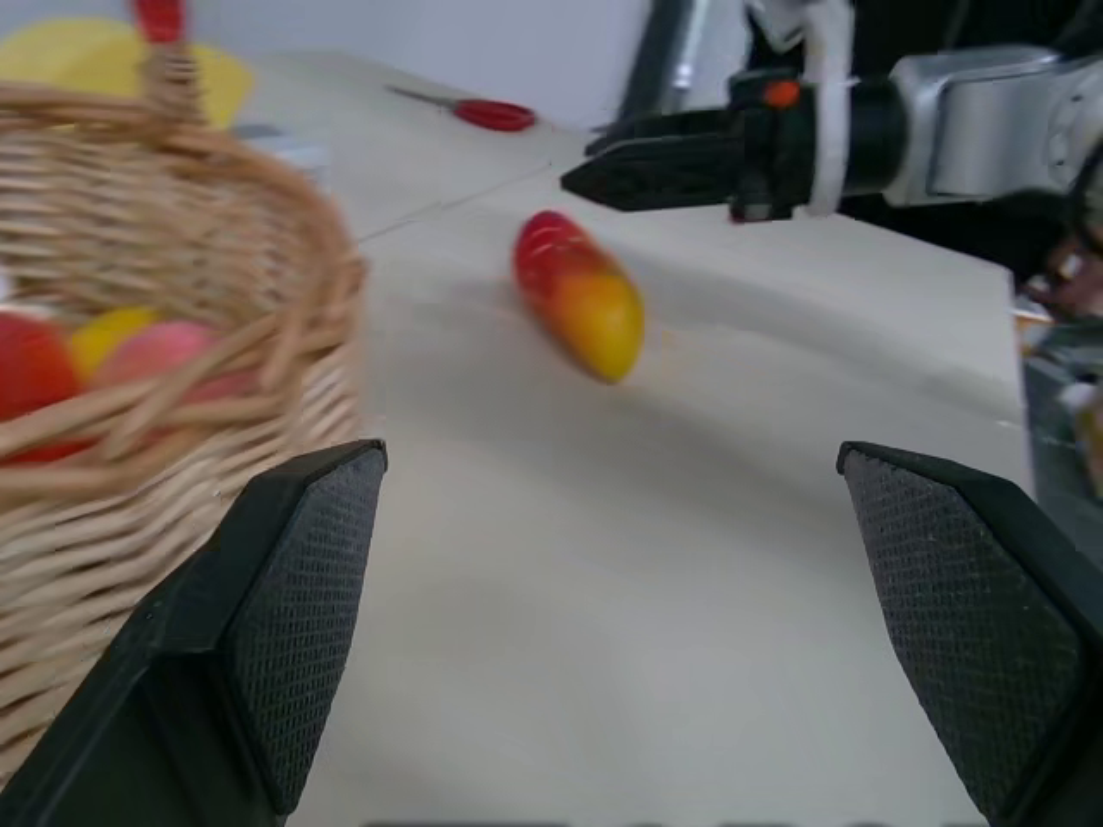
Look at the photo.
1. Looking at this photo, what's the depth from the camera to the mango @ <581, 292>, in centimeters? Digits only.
32.4
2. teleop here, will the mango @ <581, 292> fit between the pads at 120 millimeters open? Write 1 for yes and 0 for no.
1
